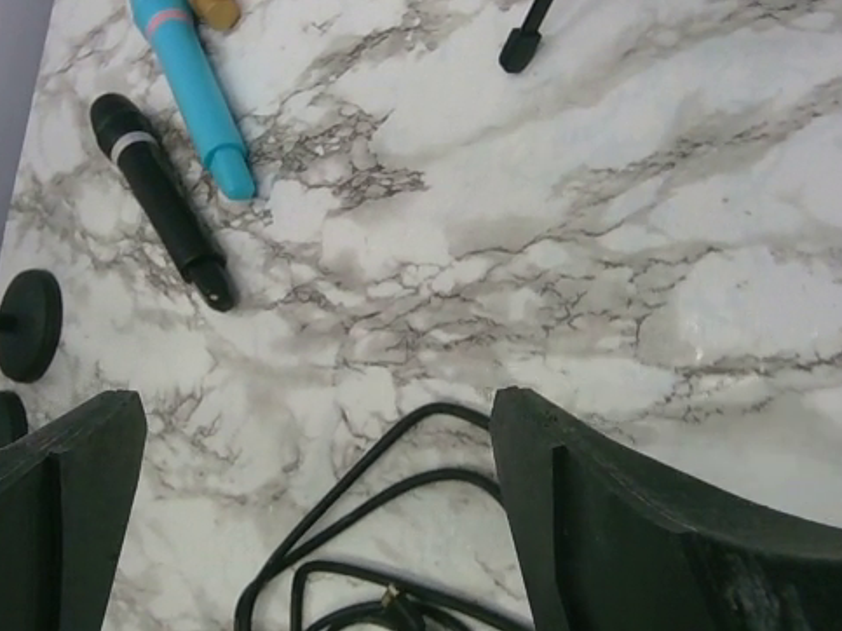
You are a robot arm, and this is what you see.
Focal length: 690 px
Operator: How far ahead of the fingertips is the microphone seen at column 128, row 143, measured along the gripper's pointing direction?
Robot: 35.4 cm along the approach axis.
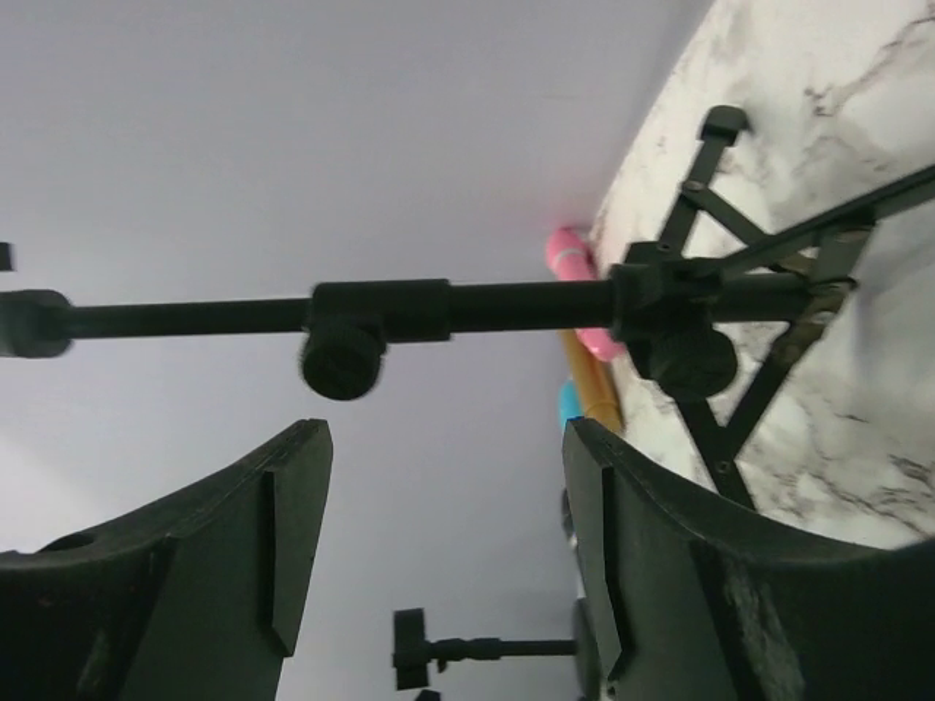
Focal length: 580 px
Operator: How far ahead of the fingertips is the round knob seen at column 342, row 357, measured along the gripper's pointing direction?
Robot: 1.5 cm along the approach axis.
